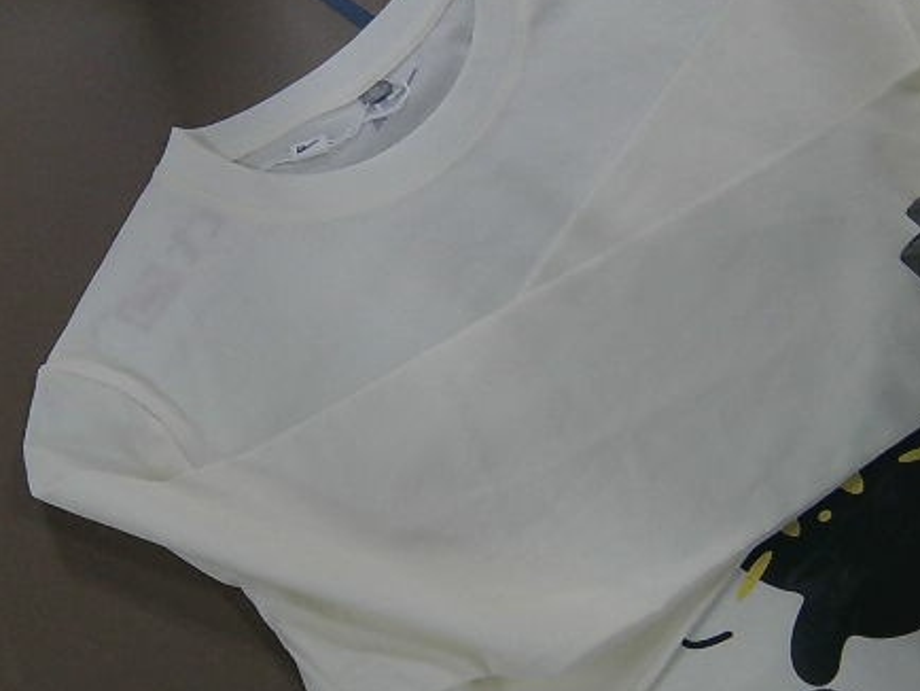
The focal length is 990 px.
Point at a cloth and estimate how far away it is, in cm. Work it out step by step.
Pixel: (478, 391)
Endpoints: (291, 89), (770, 529)
Size in pixels = √((770 − 291)² + (529 − 89)²) = 650 px
Physical size ≈ 29.6 cm
Depth = focal length × physical size ÷ size in pixels = 990 × 29.6 ÷ 650 = 45.1 cm
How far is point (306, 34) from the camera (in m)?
0.49
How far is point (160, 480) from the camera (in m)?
0.41
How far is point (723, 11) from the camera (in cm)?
46.6
